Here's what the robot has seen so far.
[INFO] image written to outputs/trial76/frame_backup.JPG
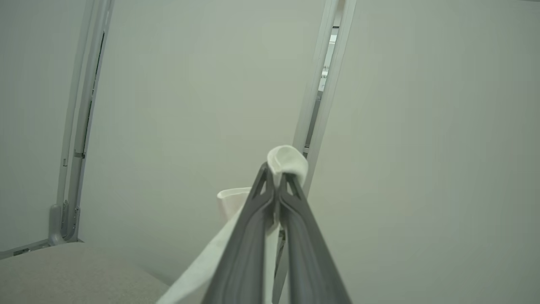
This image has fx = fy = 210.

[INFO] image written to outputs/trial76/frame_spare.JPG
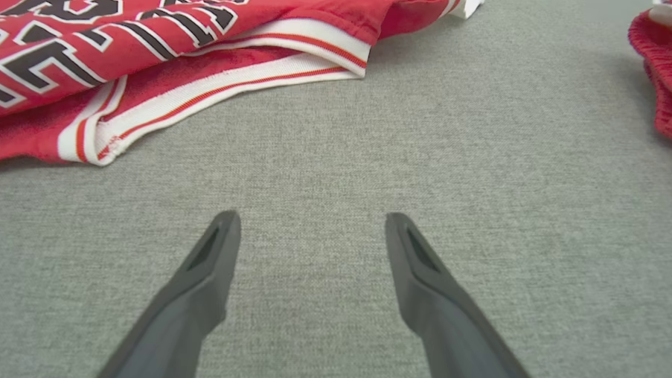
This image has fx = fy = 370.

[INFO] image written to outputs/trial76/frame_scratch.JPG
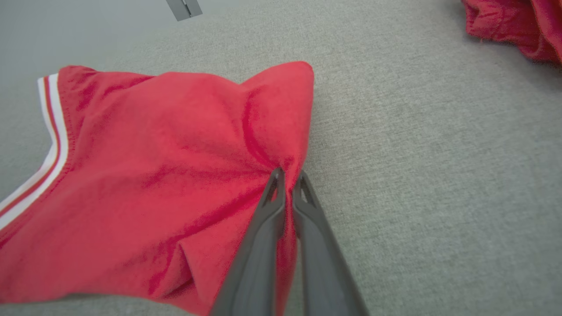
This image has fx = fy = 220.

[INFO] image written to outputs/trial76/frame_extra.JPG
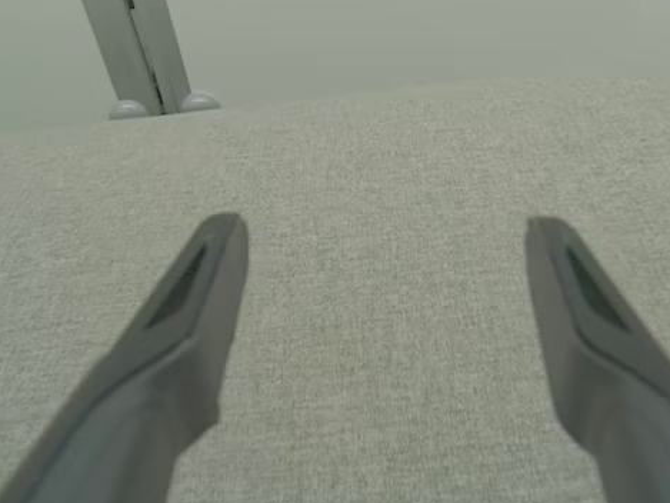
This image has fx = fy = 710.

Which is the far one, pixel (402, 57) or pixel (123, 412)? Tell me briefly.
Pixel (402, 57), by depth.

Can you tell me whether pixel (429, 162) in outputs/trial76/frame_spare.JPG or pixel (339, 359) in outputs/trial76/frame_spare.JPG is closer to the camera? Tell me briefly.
The nearer one is pixel (339, 359) in outputs/trial76/frame_spare.JPG.

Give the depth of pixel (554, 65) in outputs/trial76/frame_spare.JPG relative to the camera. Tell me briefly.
Pixel (554, 65) in outputs/trial76/frame_spare.JPG sits about 23.5 cm away.

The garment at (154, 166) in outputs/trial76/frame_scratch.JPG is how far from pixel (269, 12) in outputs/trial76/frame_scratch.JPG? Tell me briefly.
The distance is about 23.6 cm.

